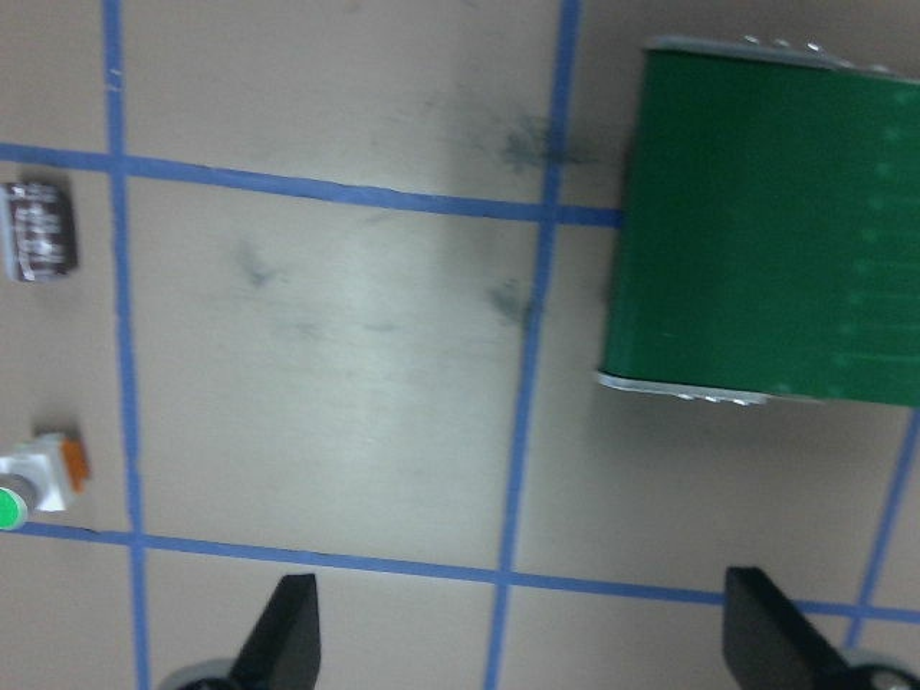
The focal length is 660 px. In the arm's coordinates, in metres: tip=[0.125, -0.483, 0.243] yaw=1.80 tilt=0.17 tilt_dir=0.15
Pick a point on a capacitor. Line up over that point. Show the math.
Capacitor: pixel (39, 232)
Going straight down, the gripper lands at: (489, 331)
Offset right in the image ≈ -0.251 m
Offset up in the image ≈ 0.065 m
Image right, in the arm's axes = (cos(yaw), sin(yaw)) = (cos(1.80), sin(1.80)) = (-0.227, 0.974)
Image up, in the arm's axes = (-sin(yaw), cos(yaw)) = (-0.974, -0.227)
Move = offset right × image right + offset up × image up = -0.251 × (-0.227, 0.974) + 0.065 × (-0.974, -0.227) = (-0.006, -0.259) m
Goal = tip + move = (0.125, -0.483) + (-0.006, -0.259) = (0.119, -0.742) m
Length of the move = √((-0.006)² + (-0.259)²) = 0.259 m
Lined up already (within 0.02 m)? 0.259 ≥ 0.02, so no
